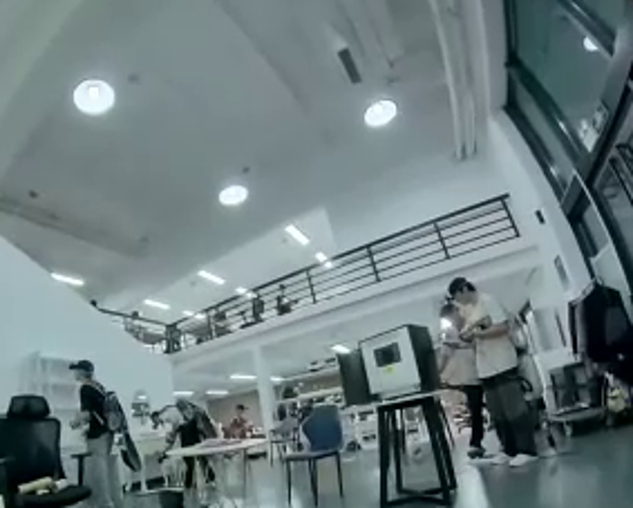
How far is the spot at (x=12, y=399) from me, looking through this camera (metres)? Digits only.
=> 1.5
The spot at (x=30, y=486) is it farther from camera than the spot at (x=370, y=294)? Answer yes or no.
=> No
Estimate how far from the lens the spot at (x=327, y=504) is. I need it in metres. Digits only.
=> 2.3
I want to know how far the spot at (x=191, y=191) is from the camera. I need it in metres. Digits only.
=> 5.9
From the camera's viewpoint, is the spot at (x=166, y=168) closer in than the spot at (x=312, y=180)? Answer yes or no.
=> Yes
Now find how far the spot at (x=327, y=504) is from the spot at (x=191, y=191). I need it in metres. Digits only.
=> 5.3
